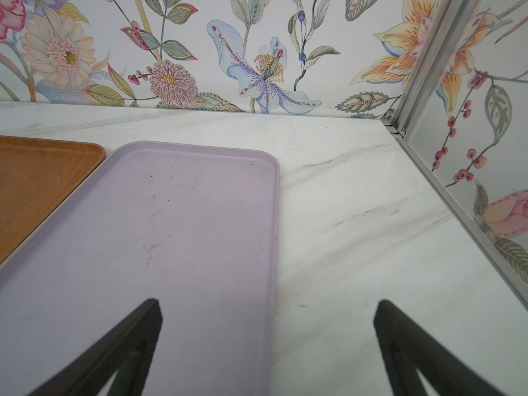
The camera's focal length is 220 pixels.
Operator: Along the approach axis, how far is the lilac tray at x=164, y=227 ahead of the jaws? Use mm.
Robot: Approximately 121 millimetres.
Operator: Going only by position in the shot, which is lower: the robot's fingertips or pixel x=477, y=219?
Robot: The robot's fingertips are lower in the shot.
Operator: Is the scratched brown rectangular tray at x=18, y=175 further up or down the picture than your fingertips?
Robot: In the picture, the scratched brown rectangular tray at x=18, y=175 appears further up.
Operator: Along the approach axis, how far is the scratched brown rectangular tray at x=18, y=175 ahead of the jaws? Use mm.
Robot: Approximately 179 millimetres.
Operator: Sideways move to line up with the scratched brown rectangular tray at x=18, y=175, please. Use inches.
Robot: About 11.9 inches to the left.
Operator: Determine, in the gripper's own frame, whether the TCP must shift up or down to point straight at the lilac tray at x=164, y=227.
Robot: It's down.
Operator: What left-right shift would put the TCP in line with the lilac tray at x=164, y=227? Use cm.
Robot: That's 10.7 centimetres to the left.
